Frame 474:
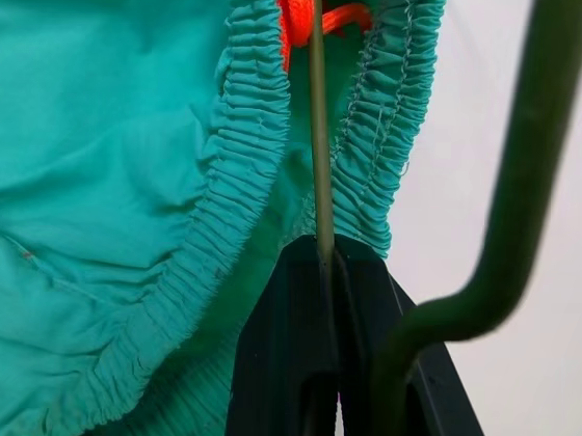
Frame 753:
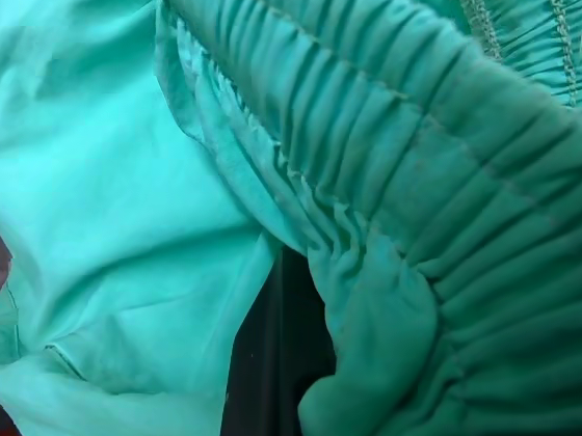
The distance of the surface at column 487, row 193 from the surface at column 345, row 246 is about 1.0 in.
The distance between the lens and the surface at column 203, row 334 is 3.8 in.
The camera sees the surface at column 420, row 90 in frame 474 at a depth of 4.2 in.
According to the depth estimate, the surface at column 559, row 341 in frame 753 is 2.5 in from the camera.
